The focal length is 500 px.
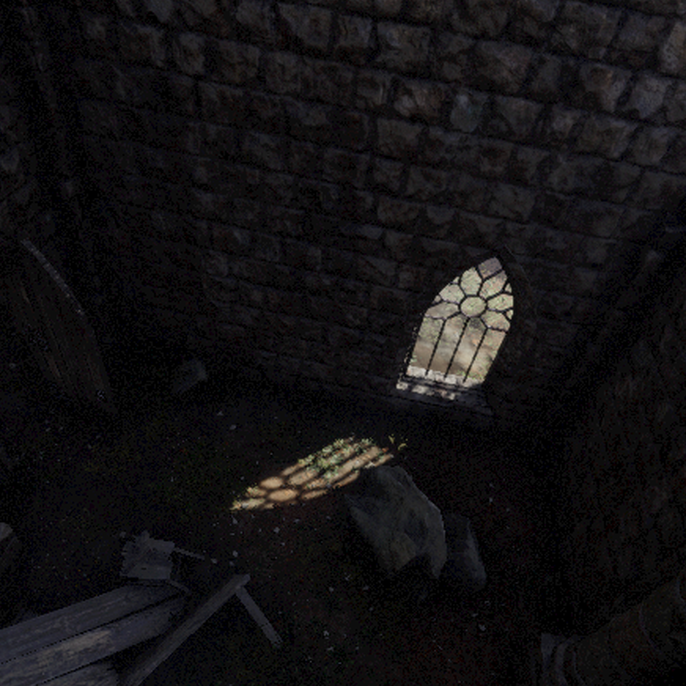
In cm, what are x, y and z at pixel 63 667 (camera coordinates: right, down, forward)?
(-327, 381, 549)

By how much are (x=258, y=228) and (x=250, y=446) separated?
12.1 ft

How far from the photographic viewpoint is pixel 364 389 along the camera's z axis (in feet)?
31.3

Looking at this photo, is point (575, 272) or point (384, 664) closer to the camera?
point (384, 664)

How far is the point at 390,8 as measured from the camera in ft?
19.4

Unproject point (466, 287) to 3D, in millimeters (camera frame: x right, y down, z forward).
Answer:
(3266, -1411, 13614)

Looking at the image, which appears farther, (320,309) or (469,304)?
(469,304)

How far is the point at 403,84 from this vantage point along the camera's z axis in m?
6.32

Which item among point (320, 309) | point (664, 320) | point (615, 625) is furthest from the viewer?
point (320, 309)

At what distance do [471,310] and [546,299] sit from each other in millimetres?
4916

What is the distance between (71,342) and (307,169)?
13.8ft

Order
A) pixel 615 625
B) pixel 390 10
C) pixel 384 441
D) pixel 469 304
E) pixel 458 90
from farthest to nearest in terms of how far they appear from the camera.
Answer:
pixel 469 304 > pixel 384 441 > pixel 458 90 > pixel 390 10 > pixel 615 625

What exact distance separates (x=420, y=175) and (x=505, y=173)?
1.08 meters

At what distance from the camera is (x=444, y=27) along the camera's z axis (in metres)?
5.95

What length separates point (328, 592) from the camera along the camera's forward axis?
22.9 feet

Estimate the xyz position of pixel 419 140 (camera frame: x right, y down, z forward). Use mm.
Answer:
(958, -2510, 6676)

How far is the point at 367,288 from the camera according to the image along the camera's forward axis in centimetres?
814

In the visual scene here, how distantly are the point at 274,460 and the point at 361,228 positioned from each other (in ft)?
13.6

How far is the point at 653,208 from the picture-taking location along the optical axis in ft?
22.4

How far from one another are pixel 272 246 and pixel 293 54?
256 cm

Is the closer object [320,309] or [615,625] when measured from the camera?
[615,625]

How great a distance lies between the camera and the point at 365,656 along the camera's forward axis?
642 cm

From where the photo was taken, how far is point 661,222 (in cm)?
690
